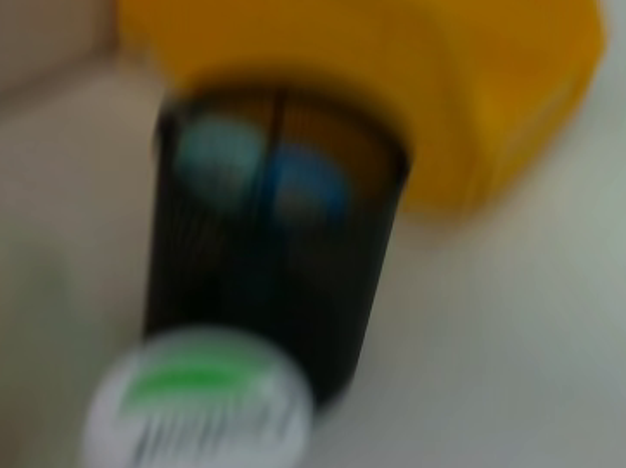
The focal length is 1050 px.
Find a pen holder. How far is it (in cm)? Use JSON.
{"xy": [272, 237], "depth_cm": 31.5}
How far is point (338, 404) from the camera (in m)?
0.366
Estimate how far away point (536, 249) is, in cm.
45.6
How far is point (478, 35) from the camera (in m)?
0.562
